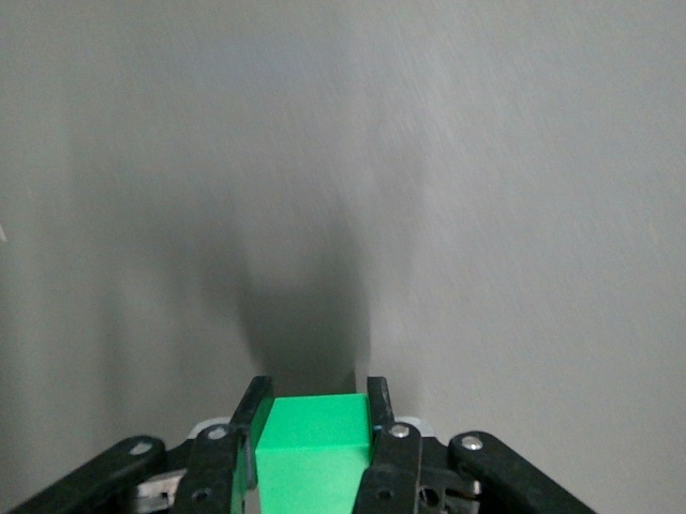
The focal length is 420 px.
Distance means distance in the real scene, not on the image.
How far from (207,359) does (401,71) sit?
141 mm

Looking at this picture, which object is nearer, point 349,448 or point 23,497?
point 349,448

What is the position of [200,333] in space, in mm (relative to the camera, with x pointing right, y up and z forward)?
(-61, -30, 173)

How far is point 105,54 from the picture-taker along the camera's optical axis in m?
0.16

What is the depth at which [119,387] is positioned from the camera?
0.580ft

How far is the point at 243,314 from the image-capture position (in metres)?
0.17

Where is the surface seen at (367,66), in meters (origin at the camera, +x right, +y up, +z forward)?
(0.008, 0.075, 0.160)

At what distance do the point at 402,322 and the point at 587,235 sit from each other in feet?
0.28

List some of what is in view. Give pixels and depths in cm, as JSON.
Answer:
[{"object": "green cube", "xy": [314, 446], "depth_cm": 12.5}]

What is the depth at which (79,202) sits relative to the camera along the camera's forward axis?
0.545ft

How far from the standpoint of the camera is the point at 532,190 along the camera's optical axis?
0.17 metres

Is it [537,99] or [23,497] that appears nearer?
[537,99]

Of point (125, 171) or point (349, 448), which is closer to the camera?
point (349, 448)

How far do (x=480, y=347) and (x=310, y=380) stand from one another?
0.241 feet

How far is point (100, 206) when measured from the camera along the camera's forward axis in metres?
0.17

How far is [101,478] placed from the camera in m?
0.10

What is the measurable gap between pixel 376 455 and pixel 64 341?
0.14 meters

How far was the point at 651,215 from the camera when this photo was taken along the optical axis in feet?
0.55
